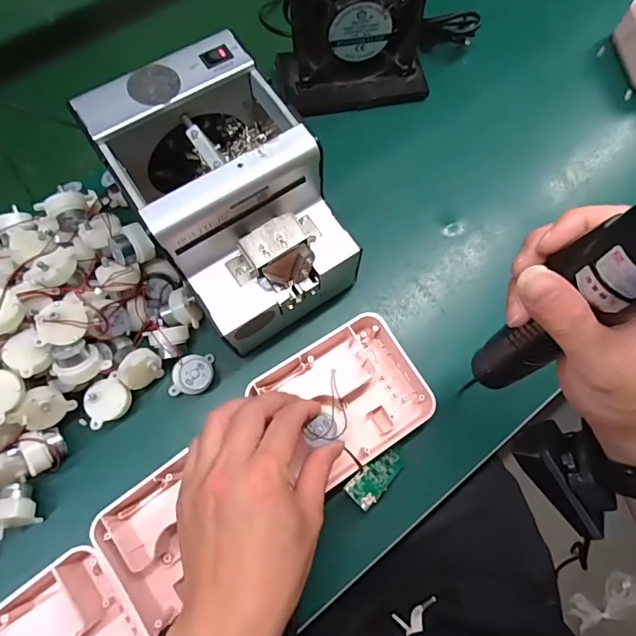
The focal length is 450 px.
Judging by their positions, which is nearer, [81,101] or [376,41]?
[81,101]

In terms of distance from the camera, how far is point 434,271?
42.7cm

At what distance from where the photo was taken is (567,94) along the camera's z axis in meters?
0.486

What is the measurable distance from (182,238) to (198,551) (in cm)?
18.6

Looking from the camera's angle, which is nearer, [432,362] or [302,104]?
[432,362]

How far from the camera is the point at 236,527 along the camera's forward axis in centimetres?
25.7

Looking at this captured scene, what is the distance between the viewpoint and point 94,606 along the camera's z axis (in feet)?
1.115

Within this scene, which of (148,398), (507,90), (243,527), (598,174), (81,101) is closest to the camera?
(243,527)

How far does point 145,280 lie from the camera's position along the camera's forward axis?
390 mm

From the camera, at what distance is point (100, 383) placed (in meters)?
0.379

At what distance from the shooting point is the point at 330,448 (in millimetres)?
327

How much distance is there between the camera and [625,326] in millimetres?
203

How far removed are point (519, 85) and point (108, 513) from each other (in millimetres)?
581

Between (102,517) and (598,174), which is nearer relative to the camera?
(102,517)

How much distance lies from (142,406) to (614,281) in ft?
1.165

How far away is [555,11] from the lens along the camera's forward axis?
54.1 centimetres

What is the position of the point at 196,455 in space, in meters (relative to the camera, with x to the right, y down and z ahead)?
(-0.075, 0.085, 0.296)

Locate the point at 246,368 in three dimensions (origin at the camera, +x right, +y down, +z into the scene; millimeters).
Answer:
(-62, 44, 413)

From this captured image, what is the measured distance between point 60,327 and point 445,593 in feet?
1.369

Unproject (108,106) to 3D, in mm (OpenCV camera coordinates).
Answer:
(-138, -141, 304)

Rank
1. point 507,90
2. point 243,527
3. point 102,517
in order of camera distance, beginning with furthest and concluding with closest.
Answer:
point 507,90
point 102,517
point 243,527

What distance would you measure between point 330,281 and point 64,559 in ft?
0.904

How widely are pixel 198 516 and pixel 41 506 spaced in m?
0.181
